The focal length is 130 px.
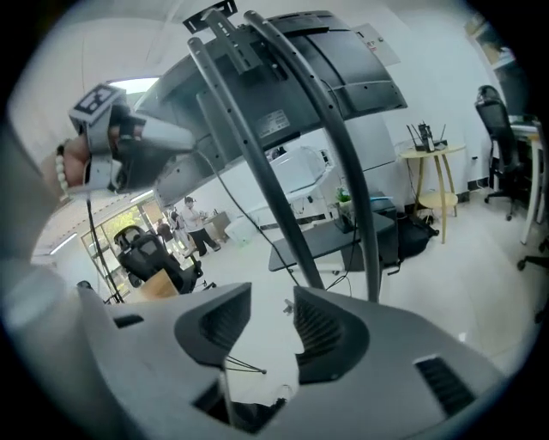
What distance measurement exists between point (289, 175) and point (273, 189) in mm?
592

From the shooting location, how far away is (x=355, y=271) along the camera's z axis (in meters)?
0.93

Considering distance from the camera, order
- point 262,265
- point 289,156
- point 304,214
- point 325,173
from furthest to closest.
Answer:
point 304,214 → point 262,265 → point 325,173 → point 289,156

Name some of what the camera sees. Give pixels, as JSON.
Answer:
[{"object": "thin cable", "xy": [93, 231]}]

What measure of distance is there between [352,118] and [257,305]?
1.43 meters

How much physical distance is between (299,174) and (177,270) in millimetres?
1336

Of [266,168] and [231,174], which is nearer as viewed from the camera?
[266,168]

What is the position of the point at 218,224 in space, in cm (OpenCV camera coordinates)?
(-146.9, 15.4, 326.1)

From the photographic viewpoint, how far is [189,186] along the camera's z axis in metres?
0.41

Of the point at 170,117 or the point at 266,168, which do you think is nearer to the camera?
the point at 266,168

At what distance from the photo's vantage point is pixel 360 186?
0.931 ft

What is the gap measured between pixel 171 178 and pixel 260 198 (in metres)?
2.06

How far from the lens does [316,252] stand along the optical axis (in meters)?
0.42

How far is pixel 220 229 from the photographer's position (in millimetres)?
3296

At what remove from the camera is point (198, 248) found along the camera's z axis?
10.205 ft

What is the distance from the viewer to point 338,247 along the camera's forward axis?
394 mm

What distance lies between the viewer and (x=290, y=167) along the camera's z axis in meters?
0.81

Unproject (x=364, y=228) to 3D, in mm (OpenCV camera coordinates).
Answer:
(256, 26, 325)
